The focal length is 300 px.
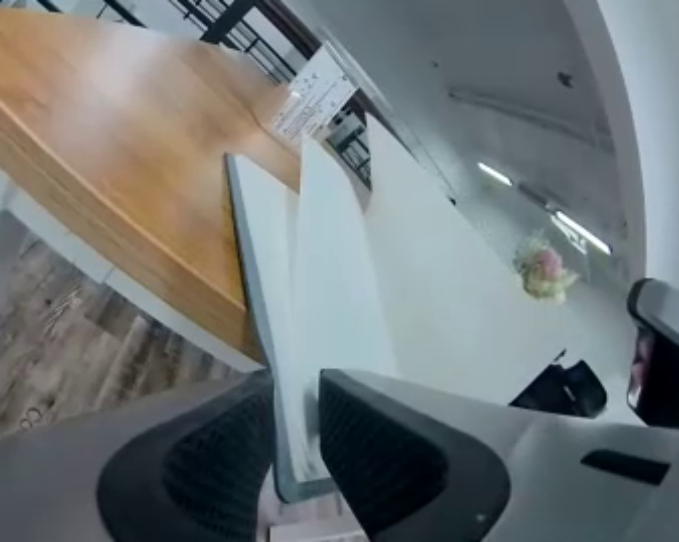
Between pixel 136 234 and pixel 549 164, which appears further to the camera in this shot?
pixel 549 164

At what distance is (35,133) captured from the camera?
0.209ft

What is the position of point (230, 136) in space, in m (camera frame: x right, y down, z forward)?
(-0.093, -0.116, 0.234)

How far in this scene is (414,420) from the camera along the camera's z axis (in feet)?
0.271

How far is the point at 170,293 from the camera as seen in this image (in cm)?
10.4

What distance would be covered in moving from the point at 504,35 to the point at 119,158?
485.1 cm

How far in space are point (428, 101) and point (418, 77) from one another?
0.580 meters

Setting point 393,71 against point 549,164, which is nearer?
point 549,164

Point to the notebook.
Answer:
[301,305]

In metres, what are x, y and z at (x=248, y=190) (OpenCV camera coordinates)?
(-0.053, -0.047, 0.169)

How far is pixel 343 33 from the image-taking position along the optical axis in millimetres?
4856

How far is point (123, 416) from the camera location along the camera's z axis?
0.225 feet

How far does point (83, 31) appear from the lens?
0.385 ft

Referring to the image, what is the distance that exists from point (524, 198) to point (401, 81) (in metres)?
3.515

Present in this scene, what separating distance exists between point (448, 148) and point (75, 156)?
24.590 ft

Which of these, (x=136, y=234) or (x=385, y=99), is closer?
(x=136, y=234)

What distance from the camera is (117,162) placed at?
0.316ft

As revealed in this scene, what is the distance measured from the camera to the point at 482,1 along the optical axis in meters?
2.822
